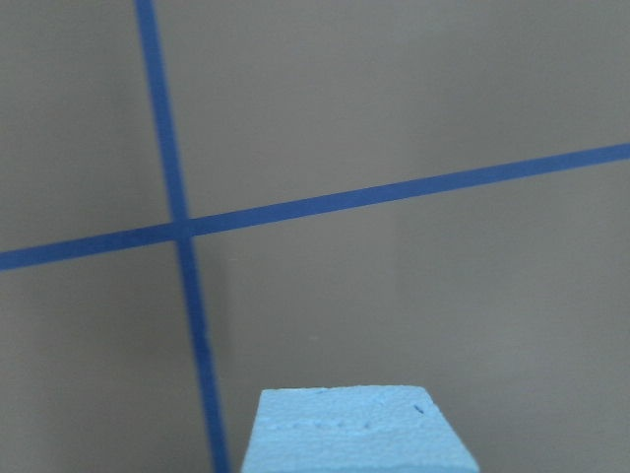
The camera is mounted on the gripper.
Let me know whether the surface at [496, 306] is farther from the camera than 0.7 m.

no

